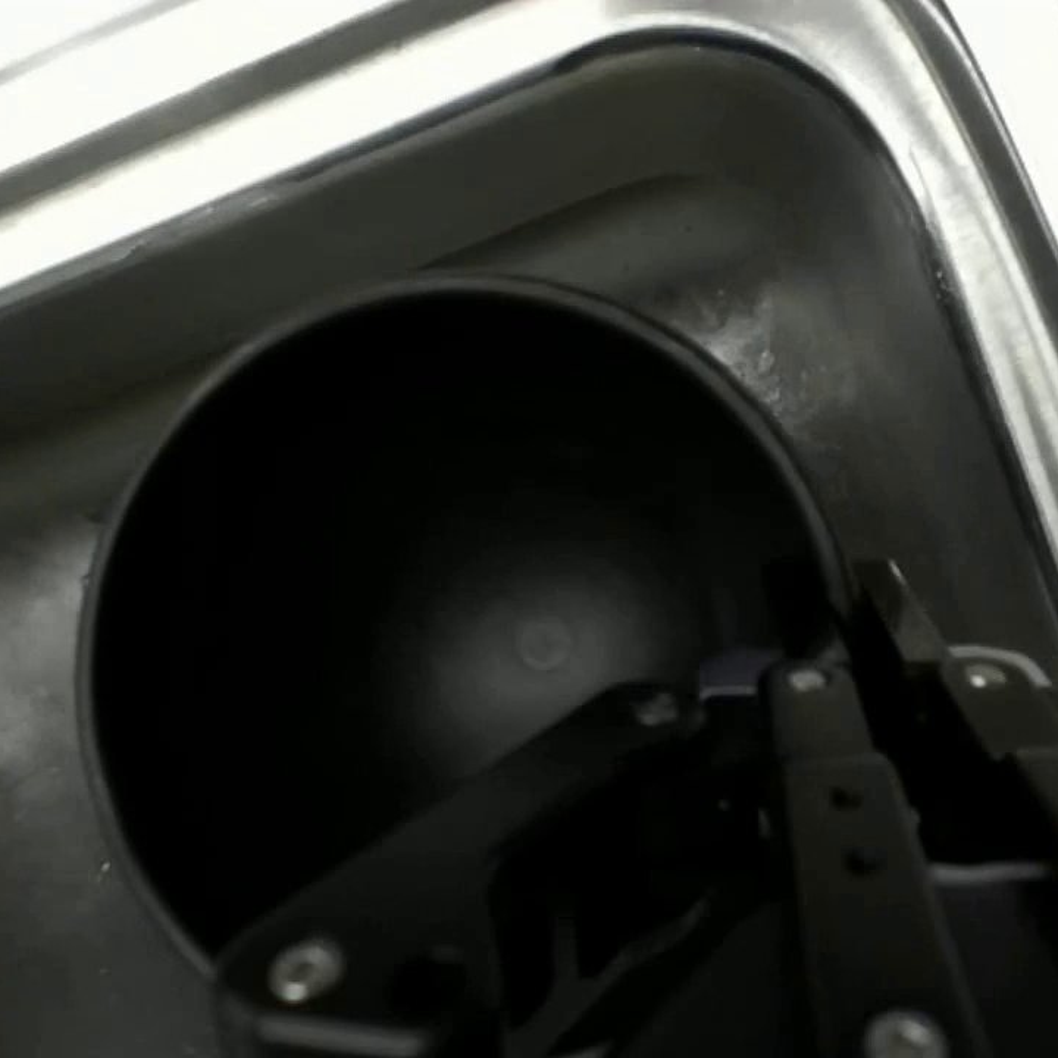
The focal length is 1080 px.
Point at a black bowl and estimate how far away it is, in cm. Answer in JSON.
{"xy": [469, 519], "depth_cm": 20.2}
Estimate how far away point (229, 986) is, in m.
0.082
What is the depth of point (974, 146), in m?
0.222
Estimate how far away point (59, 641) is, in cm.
36.7
